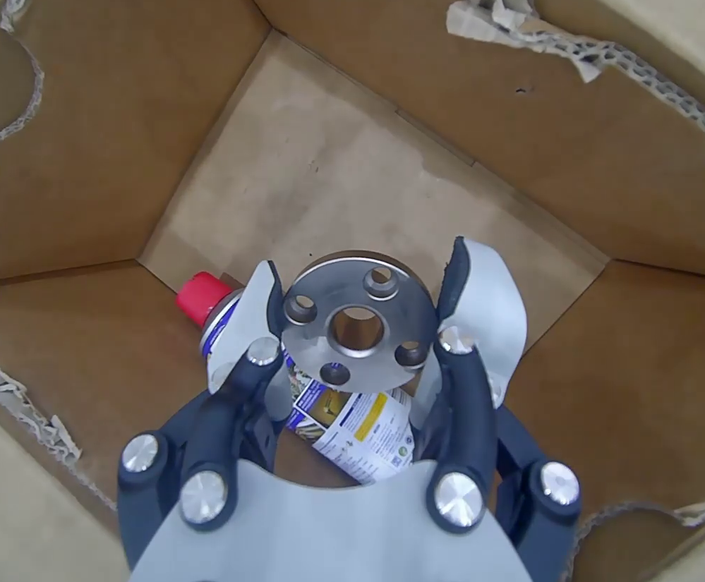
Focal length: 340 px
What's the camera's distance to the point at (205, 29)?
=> I'd say 0.182 m.
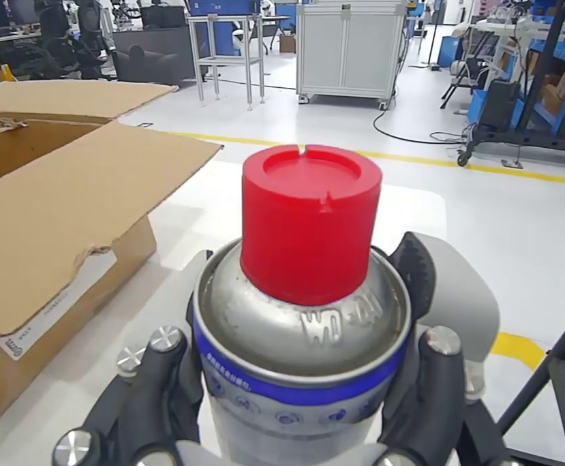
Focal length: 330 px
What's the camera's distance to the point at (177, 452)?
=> I'd say 0.060 m.
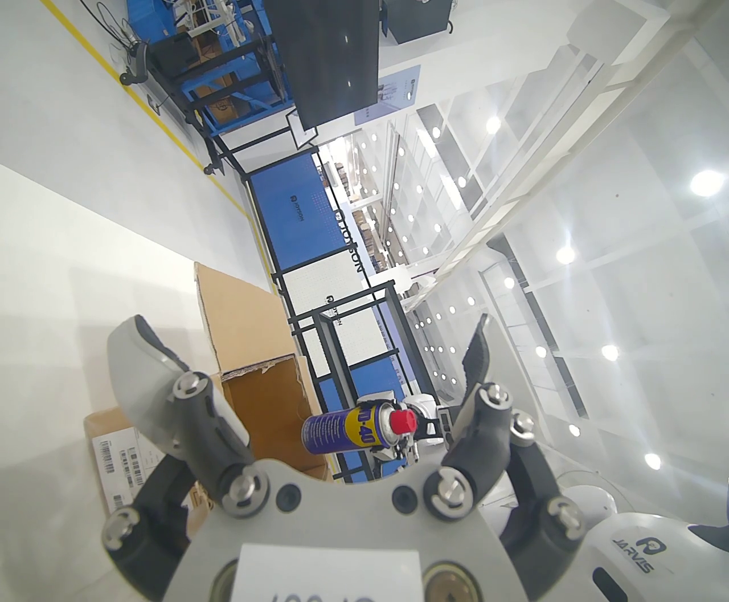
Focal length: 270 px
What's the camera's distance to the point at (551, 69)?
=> I'd say 3.742 m.
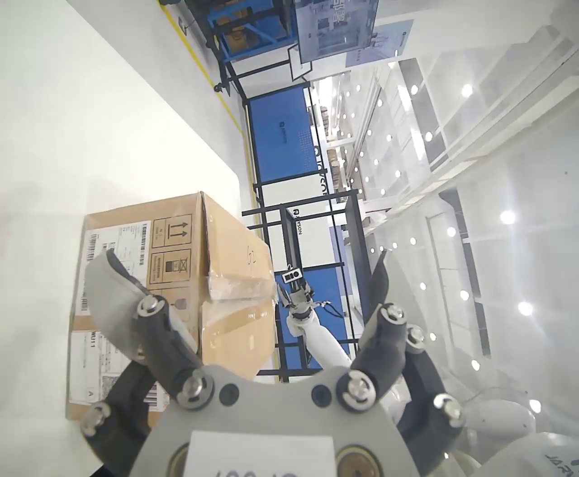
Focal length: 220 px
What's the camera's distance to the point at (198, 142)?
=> I'd say 0.587 m.
